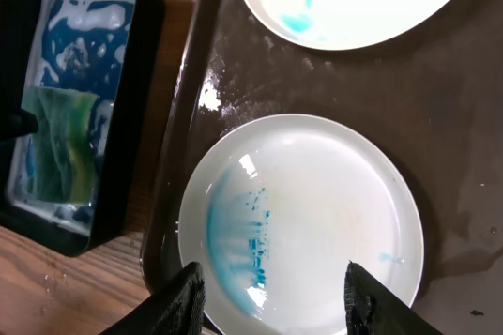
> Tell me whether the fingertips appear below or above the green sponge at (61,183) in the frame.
Below
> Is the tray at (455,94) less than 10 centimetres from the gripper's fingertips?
No
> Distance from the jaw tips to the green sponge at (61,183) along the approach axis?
0.184 metres
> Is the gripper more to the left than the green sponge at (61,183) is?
No
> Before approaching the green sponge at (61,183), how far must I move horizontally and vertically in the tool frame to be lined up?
Left by 0.206 metres, down by 0.066 metres
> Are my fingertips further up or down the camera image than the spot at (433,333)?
Up
